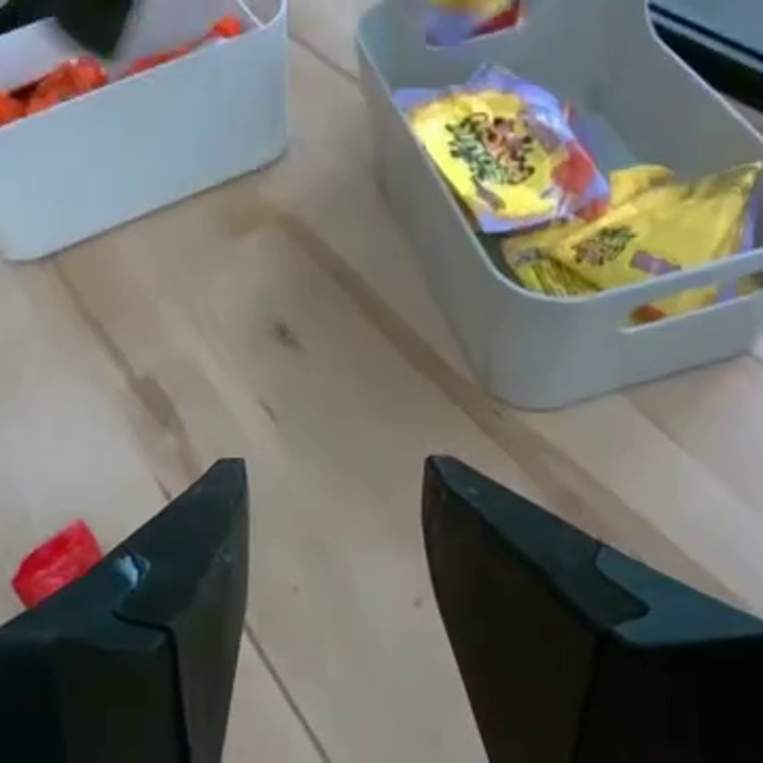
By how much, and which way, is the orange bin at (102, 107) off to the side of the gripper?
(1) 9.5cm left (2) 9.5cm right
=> 1
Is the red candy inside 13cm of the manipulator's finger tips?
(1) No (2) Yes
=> 1
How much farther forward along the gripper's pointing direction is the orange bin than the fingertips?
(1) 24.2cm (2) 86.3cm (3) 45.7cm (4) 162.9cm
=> 1
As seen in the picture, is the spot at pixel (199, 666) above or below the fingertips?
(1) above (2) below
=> 2
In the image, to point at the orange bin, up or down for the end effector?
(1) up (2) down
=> 1
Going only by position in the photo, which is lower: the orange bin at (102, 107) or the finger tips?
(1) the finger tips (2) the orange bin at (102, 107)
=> 1
